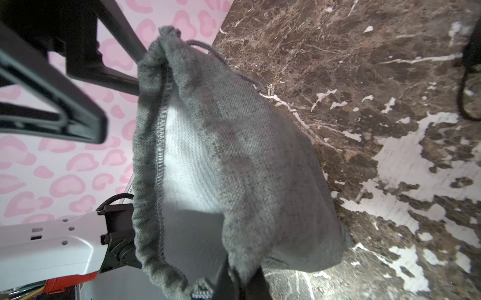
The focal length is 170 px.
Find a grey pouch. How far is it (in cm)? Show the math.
Position in the image: (259, 185)
Edges: (193, 48), (251, 277)
Apparent span = √((251 - 193)² + (277 - 48)²) = 236 px
Actual span ≈ 10.2 cm
Distance = focal length × actual span / apparent span = 170 × 10.2 / 236 = 7.3 cm
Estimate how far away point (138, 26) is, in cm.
42.2
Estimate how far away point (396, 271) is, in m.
0.173
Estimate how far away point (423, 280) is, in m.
0.161
